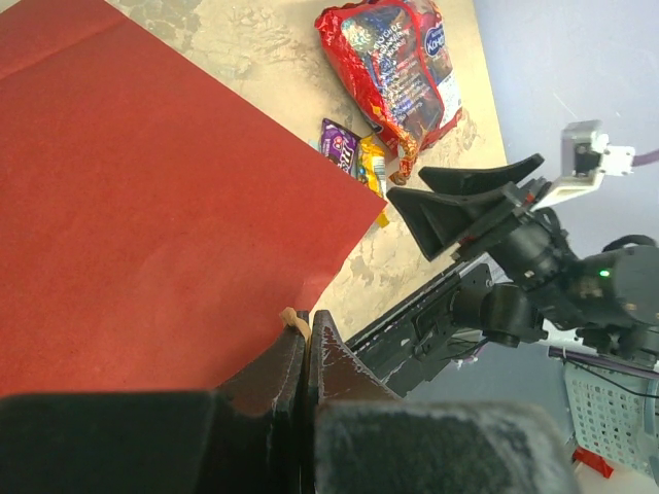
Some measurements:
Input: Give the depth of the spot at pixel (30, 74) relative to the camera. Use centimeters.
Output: The camera is 23.4 cm from the spot at pixel (30, 74).
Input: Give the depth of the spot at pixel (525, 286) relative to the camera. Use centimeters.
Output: The camera is 36.5 cm from the spot at pixel (525, 286).
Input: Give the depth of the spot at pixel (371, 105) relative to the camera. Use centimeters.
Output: The camera is 47.5 cm from the spot at pixel (371, 105).
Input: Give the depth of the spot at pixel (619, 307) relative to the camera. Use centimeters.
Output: The camera is 28.3 cm from the spot at pixel (619, 307).
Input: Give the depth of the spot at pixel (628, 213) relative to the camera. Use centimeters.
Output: The camera is 67.6 cm from the spot at pixel (628, 213).
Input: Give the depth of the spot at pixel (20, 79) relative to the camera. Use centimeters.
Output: The camera is 23.1 cm from the spot at pixel (20, 79).
